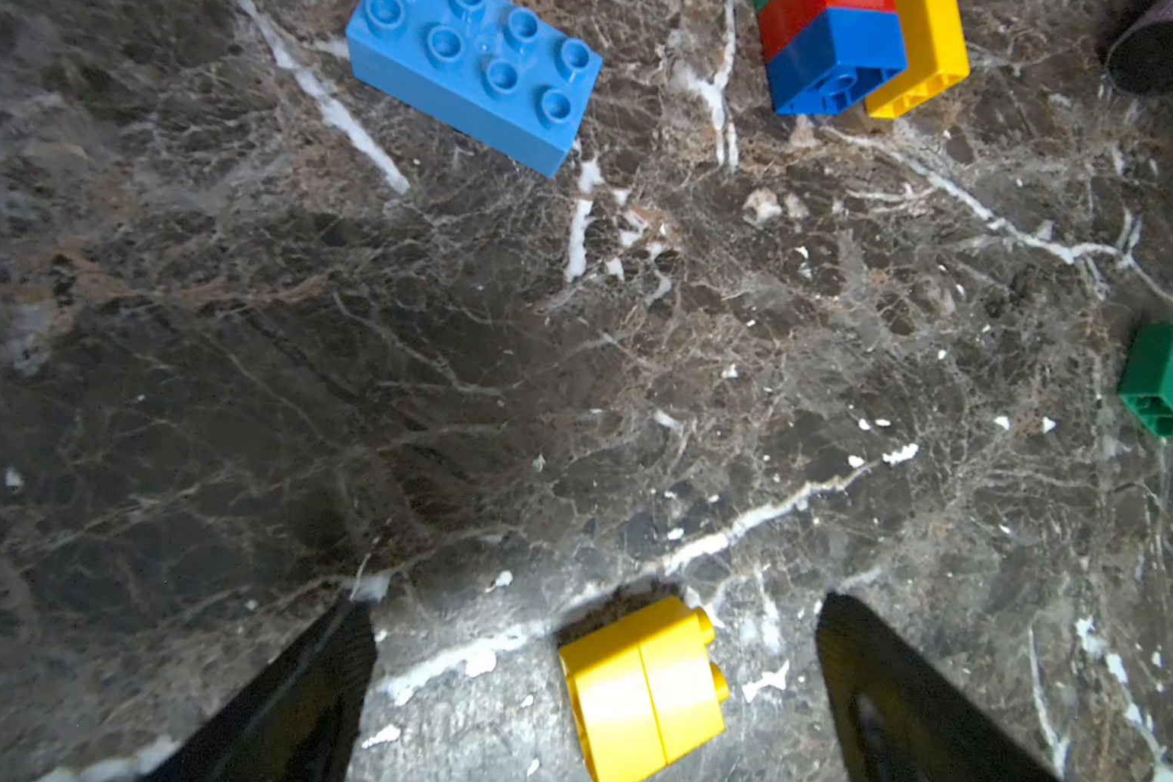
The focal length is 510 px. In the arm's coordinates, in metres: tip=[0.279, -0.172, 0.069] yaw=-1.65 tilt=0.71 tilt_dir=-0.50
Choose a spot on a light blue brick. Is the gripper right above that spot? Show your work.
Light blue brick: pixel (450, 49)
Where the gripper would land: (523, 549)
Offset right in the picture ≈ -0.027 m
Offset up in the picture ≈ 0.126 m
Picture right, in the arm's axes = (cos(yaw), sin(yaw)) = (cos(-1.65), sin(-1.65)) = (-0.079, -0.997)
Picture up, in the arm's axes = (-sin(yaw), cos(yaw)) = (0.997, -0.079)
Move = offset right × picture right + offset up × picture up = -0.027 × (-0.079, -0.997) + 0.126 × (0.997, -0.079) = (0.128, 0.017) m
Goal = tip + move = (0.279, -0.172) + (0.128, 0.017) = (0.407, -0.155) m
Distance to move = √(0.128² + 0.017²) = 0.129 m
Lined up (within 0.02 m)? 0.129 ≥ 0.02, so no
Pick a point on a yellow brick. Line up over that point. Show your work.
Yellow brick: pixel (927, 2)
Where the gripper would land: (523, 549)
Offset right in the picture ≈ 0.136 m
Offset up in the picture ≈ 0.172 m
Picture right, in the arm's axes = (cos(yaw), sin(yaw)) = (cos(-1.65), sin(-1.65)) = (-0.079, -0.997)
Picture up, in the arm's axes = (-sin(yaw), cos(yaw)) = (0.997, -0.079)
Move = offset right × picture right + offset up × picture up = 0.136 × (-0.079, -0.997) + 0.172 × (0.997, -0.079) = (0.161, -0.149) m
Goal = tip + move = (0.279, -0.172) + (0.161, -0.149) = (0.440, -0.321) m
Distance to move = √(0.161² + (-0.149)²) = 0.219 m
Lined up to begin with (within 0.02 m)? 0.219 ≥ 0.02, so no
